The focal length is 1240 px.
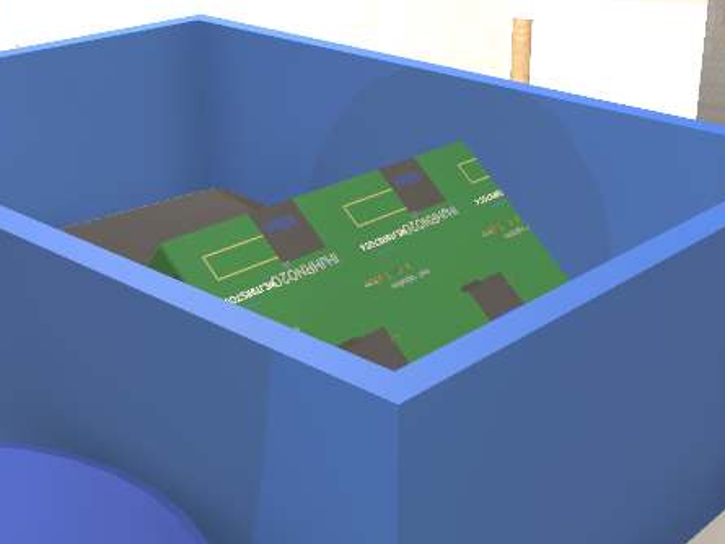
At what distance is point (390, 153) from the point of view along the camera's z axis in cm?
61.4

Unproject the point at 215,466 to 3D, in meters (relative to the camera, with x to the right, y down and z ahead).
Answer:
(-0.041, 0.054, 0.347)

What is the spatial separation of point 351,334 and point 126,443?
8.5 centimetres

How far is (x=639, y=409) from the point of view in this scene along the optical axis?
15.00 inches

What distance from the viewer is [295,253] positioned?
42.8 cm

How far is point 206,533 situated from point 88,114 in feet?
1.125

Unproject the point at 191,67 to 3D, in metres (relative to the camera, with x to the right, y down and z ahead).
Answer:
(-0.095, -0.113, 0.691)

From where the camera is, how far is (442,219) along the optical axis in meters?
0.473

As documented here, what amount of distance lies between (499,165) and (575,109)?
0.171 feet

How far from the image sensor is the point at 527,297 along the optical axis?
1.545 feet

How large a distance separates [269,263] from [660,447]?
0.142 m

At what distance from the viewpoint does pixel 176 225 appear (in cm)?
61.6

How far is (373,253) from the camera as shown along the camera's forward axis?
1.461ft

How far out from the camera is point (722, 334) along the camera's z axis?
0.413 m

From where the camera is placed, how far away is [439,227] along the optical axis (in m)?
0.470

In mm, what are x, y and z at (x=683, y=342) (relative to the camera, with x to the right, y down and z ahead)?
(102, 23, 392)
